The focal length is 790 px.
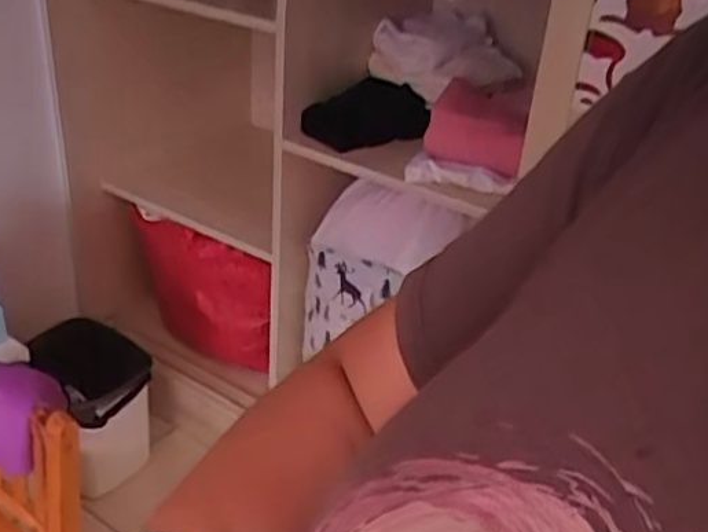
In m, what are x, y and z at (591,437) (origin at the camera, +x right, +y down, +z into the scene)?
(0.058, 0.042, 0.192)

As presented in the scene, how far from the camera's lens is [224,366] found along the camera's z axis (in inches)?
62.00

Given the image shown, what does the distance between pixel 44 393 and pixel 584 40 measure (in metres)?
0.816

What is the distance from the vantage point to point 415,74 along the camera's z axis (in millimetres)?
1346

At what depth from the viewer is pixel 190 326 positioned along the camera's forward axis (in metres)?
1.529

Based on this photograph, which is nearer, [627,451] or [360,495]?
[627,451]

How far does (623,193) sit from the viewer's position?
0.785ft

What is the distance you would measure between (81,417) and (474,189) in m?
0.776

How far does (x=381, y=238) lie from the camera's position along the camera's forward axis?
129.2 centimetres

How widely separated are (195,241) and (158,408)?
360 millimetres

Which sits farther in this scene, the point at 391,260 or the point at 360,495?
the point at 391,260

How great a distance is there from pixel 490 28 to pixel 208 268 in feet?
2.212

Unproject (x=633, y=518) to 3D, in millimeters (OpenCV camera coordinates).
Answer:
(63, 57, 177)

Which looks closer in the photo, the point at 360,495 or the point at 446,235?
the point at 360,495

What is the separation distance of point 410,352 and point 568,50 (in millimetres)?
697

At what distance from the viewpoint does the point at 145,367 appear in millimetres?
1460

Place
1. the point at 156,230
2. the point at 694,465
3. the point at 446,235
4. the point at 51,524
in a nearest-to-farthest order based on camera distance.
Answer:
the point at 694,465 → the point at 51,524 → the point at 446,235 → the point at 156,230

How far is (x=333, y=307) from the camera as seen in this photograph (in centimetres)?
138.0

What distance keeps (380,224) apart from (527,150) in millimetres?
382

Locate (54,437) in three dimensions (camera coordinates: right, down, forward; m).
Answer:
(-0.374, 0.214, 0.977)

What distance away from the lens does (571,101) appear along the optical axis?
936mm

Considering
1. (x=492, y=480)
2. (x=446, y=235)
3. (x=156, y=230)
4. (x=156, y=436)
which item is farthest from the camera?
(x=156, y=436)

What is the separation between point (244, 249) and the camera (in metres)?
1.486
